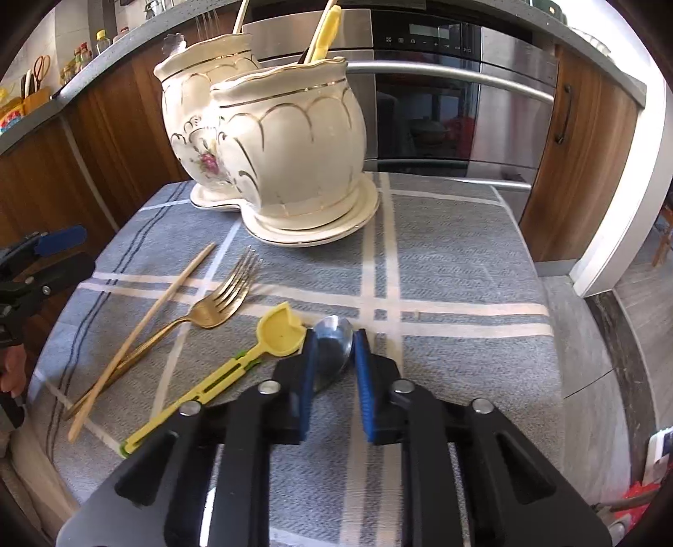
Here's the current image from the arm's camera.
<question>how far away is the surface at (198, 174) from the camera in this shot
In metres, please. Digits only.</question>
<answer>0.177</answer>
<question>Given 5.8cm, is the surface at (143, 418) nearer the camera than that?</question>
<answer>nope</answer>
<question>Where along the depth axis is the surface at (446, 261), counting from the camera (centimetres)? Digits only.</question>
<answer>15.8</answer>
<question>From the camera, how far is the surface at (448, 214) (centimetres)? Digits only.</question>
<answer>18.9</answer>
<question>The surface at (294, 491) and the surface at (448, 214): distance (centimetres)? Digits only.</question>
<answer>20.9</answer>
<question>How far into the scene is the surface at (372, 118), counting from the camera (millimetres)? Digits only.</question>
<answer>381</answer>
